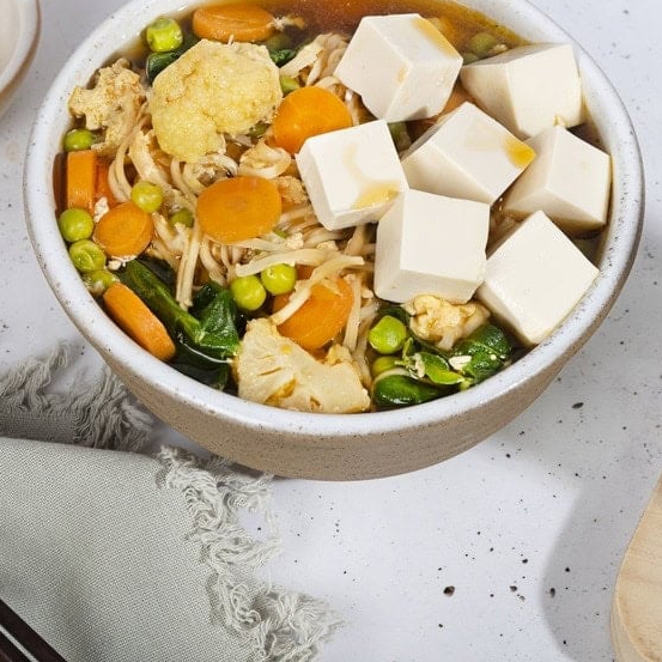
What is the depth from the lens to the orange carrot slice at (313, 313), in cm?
79.3
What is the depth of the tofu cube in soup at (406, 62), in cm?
81.8
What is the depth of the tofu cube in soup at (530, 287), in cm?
78.1
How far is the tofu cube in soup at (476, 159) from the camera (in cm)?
80.3
